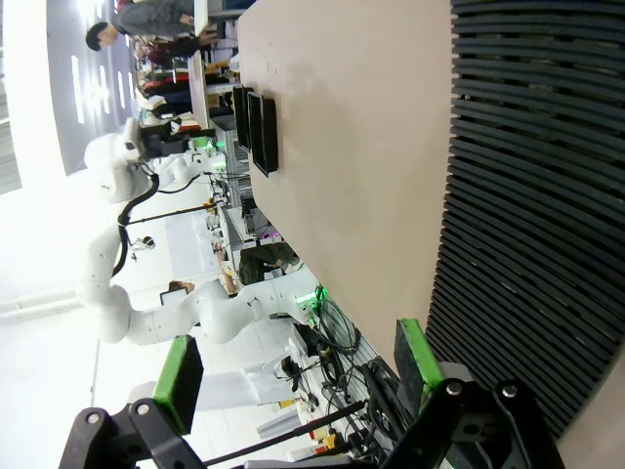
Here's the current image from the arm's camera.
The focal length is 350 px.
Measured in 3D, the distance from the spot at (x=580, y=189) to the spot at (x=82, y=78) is 540.9 cm.
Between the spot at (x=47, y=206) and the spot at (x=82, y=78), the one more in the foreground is the spot at (x=47, y=206).
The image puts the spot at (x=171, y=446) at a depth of 8.0 cm.
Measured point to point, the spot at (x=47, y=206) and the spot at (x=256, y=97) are 369.3 cm apart.
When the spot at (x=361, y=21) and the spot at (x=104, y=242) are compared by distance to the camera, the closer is the spot at (x=361, y=21).
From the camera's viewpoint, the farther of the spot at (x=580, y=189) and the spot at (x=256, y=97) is the spot at (x=256, y=97).
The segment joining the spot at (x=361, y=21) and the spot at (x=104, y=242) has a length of 82.7 cm.
